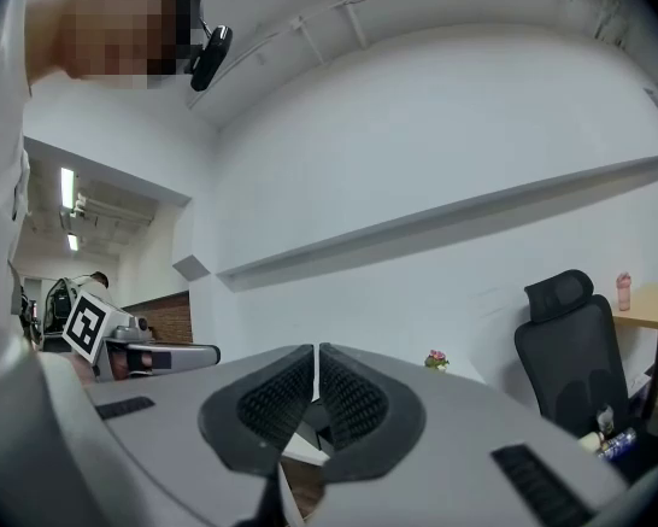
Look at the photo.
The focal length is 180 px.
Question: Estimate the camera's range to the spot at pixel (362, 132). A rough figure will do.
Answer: 86 centimeters

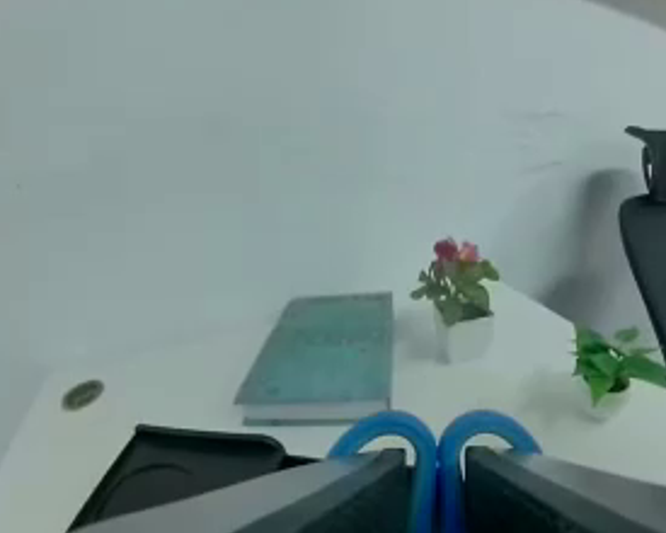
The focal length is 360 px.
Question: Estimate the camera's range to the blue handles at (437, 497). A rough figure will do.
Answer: 10 centimeters

